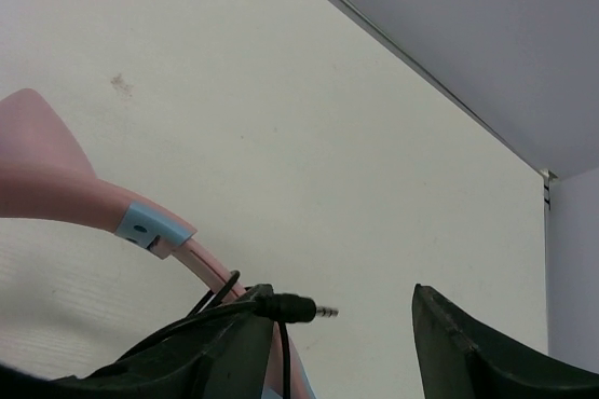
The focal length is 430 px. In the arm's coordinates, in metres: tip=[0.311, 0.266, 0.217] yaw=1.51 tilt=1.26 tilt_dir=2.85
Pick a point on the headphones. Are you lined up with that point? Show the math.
Headphones: pixel (49, 181)
Spot straight below the gripper: (174, 334)
Error right in the image ~ -0.091 m
Error up in the image ~ 0.028 m
Image right, in the arm's axes = (cos(yaw), sin(yaw)) = (cos(1.51), sin(1.51)) = (0.061, 0.998)
Image up, in the arm's axes = (-sin(yaw), cos(yaw)) = (-0.998, 0.061)
Move = error right * image right + error up * image up = -0.091 * (0.061, 0.998) + 0.028 * (-0.998, 0.061) = (-0.033, -0.089) m
New position = tip + move = (0.311, 0.266) + (-0.033, -0.089) = (0.278, 0.177) m
Distance to move = sqrt((-0.033)**2 + (-0.089)**2) = 0.095 m
Lined up (within 0.02 m)? 0.095 >= 0.02, so no
